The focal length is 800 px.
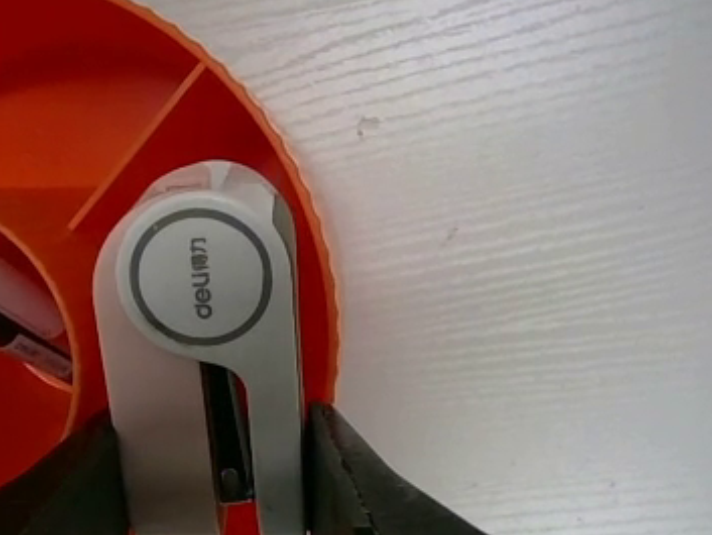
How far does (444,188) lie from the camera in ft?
0.81

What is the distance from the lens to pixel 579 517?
0.834 ft

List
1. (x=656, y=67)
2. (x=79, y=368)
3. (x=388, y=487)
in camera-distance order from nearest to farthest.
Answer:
(x=388, y=487) < (x=79, y=368) < (x=656, y=67)

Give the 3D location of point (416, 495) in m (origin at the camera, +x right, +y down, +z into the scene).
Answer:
(0.007, 0.028, 0.098)

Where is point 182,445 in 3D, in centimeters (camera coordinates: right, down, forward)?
(-2.9, 2.9, 12.8)

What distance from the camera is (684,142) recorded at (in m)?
0.24

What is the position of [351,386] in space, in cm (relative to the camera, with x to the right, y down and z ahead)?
(-0.2, 3.7, 25.1)

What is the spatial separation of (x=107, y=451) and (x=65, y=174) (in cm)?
12.7

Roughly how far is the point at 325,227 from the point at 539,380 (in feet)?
0.26

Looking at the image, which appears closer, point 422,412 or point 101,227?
point 101,227

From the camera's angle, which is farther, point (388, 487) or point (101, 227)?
point (101, 227)

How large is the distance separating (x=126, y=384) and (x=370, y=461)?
0.04 m

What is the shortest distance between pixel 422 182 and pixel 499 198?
0.075 ft

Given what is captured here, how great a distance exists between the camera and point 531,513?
25.4 cm

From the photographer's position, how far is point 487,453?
0.829ft

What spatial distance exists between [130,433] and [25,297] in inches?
1.73

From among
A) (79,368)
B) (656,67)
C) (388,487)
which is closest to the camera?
(388,487)

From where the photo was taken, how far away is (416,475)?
25.4cm

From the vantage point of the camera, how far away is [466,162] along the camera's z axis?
24.5 cm

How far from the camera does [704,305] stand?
0.25 meters

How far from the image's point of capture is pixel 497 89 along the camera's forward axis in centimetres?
24.3

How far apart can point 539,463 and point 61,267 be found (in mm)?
171
